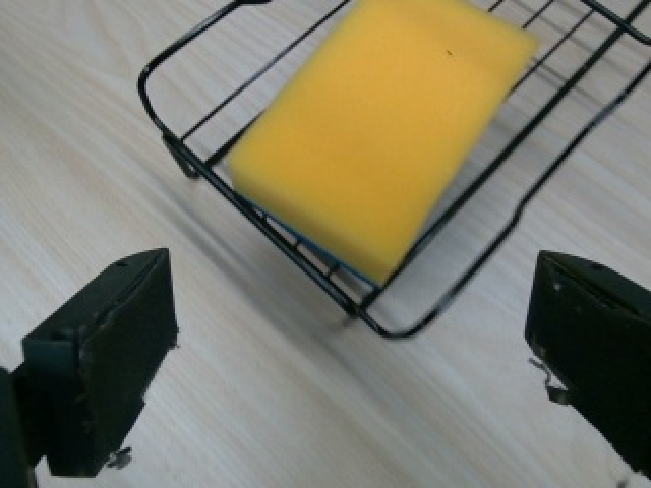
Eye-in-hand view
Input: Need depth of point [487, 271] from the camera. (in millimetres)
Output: It's about 210 millimetres away.
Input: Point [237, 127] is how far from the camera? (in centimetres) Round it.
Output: 23 centimetres from the camera.
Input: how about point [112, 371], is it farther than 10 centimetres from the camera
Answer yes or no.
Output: no
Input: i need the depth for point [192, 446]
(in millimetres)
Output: That's 183 millimetres.
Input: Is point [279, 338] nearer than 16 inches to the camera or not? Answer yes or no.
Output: yes
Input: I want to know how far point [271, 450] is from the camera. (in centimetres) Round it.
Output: The depth is 18 centimetres.
